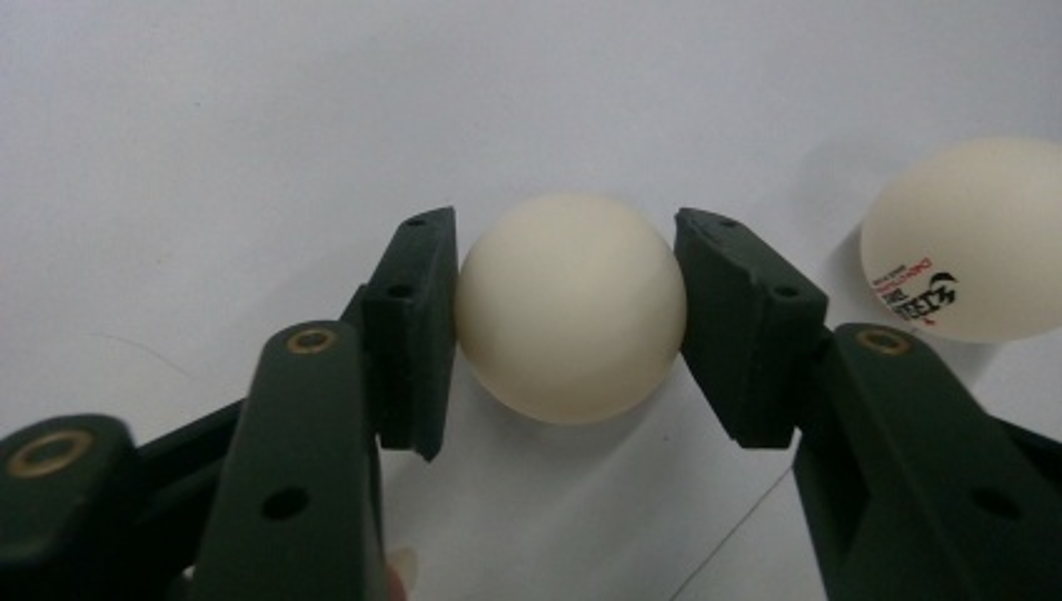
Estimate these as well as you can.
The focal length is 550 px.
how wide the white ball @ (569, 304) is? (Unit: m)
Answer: 0.04 meters.
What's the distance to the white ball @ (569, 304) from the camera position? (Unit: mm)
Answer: 82 millimeters.
